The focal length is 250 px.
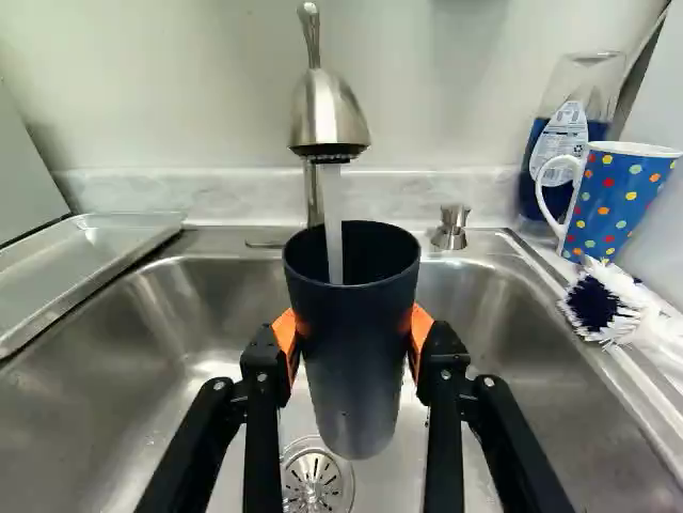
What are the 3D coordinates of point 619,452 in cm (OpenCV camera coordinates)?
(20.9, 14.4, 18.7)

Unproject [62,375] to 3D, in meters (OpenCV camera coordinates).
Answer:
(-0.307, 0.115, 0.259)

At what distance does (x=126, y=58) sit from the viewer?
376 millimetres

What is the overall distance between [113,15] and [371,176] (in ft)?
1.467

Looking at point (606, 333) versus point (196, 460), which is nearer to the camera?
point (196, 460)

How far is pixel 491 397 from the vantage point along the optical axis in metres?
0.111

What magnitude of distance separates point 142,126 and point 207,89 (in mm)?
142

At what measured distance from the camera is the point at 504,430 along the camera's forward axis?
9.7 centimetres

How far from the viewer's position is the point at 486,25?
33.8 centimetres

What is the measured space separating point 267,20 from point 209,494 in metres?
0.506

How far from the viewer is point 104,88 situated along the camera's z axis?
0.399 metres

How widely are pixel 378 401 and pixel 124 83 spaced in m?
0.588

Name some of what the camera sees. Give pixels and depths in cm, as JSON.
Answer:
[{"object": "faucet", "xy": [324, 112], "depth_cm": 14.4}, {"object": "sink", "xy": [192, 322], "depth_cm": 41.5}, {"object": "dark cup", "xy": [358, 363], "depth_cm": 13.0}, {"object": "stream", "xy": [333, 215], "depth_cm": 15.2}]

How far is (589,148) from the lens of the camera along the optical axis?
29.0 cm

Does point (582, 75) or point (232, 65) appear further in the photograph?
point (232, 65)

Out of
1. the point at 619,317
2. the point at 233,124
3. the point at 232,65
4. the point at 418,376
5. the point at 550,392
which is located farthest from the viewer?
the point at 233,124

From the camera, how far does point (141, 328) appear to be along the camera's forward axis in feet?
1.155

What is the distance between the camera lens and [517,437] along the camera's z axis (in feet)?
0.309
